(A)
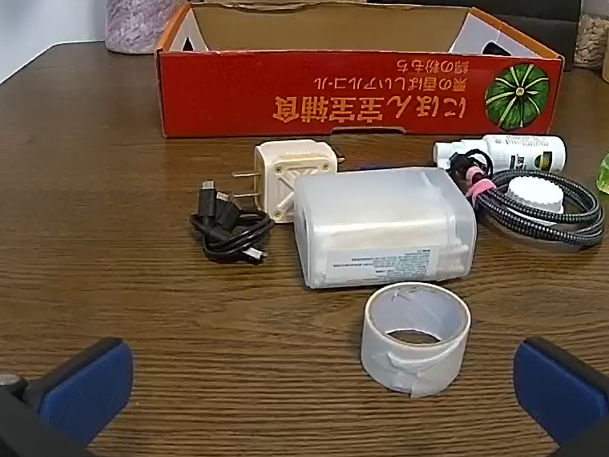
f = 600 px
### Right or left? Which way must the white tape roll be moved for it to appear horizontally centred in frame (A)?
left

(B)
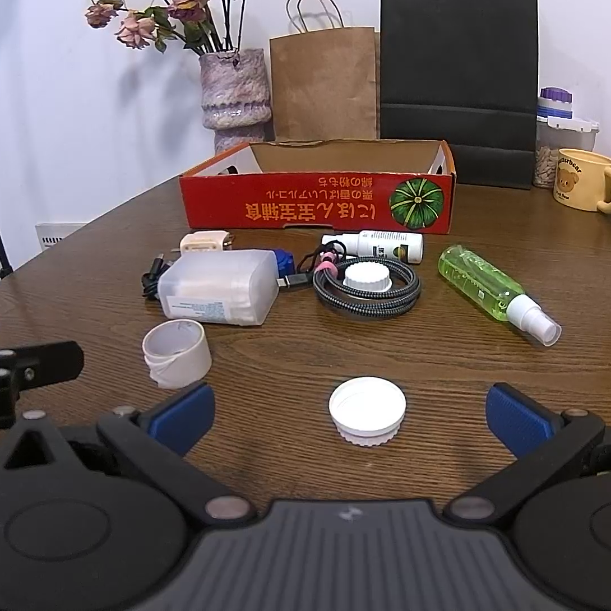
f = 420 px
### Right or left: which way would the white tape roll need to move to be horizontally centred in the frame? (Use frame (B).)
right

